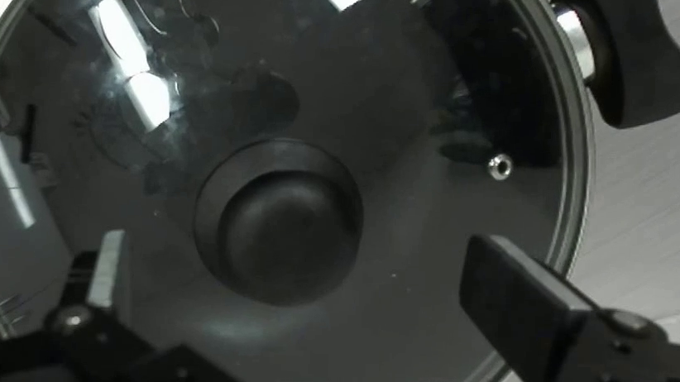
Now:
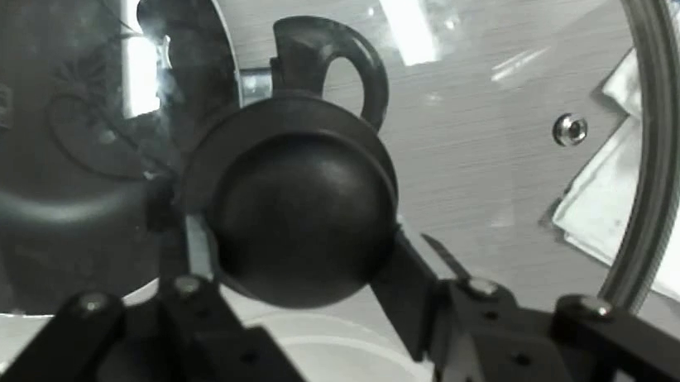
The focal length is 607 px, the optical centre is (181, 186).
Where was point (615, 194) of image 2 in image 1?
out of view
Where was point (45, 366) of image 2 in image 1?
on the gripper
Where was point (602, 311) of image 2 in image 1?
on the gripper
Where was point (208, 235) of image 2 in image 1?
moved
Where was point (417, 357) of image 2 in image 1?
on the gripper
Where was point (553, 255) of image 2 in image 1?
out of view
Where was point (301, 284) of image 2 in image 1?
moved
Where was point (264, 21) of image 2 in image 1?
out of view
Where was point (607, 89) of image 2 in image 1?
out of view
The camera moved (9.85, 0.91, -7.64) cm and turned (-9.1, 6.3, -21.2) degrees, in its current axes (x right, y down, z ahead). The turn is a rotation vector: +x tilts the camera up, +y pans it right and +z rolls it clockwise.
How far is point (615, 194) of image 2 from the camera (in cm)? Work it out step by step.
In image 1: out of view, so can't triangulate
Depth: about 43.2 cm
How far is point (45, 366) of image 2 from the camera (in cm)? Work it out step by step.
In image 1: it moves with the camera, so can't triangulate
Depth: about 9.9 cm
